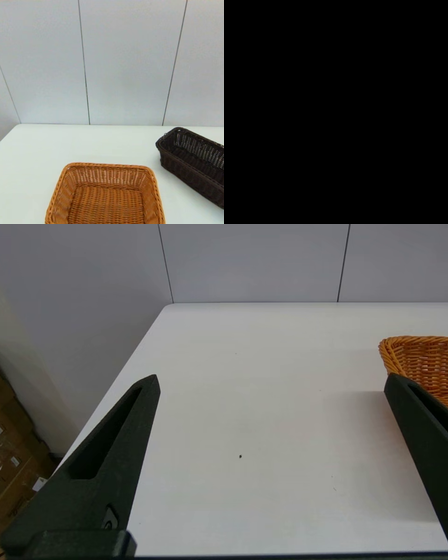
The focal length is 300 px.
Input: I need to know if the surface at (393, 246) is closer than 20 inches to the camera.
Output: No
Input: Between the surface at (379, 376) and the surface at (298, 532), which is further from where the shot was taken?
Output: surface at (379, 376)
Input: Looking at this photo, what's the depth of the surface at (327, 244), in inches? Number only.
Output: 25.0
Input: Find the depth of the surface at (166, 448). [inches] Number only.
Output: 15.3
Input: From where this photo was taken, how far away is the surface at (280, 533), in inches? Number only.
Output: 11.3
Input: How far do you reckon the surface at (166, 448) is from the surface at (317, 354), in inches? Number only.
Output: 12.3
